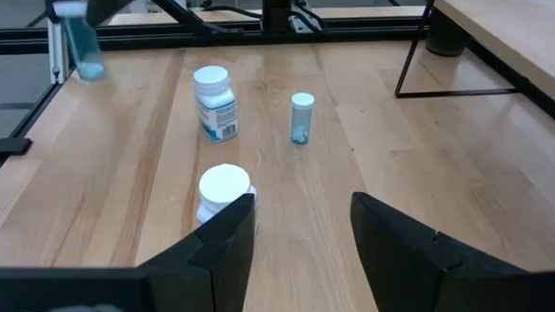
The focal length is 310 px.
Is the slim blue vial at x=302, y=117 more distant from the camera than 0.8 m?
No
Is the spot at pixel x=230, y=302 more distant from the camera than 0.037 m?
Yes
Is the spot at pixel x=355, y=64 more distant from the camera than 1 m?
No
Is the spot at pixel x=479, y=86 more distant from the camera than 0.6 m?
No
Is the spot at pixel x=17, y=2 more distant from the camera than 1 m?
Yes
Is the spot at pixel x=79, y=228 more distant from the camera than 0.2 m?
Yes
